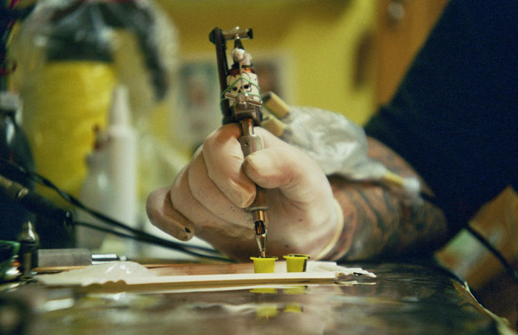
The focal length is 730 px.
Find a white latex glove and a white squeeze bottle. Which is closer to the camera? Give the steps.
White latex glove: at (235, 191), depth ≈ 43.0 cm
White squeeze bottle: at (122, 165), depth ≈ 75.5 cm
Compare the depths: 43.0 < 75.5
Closer: white latex glove
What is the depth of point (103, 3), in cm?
94.4
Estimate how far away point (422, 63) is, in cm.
68.6
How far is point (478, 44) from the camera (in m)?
0.626
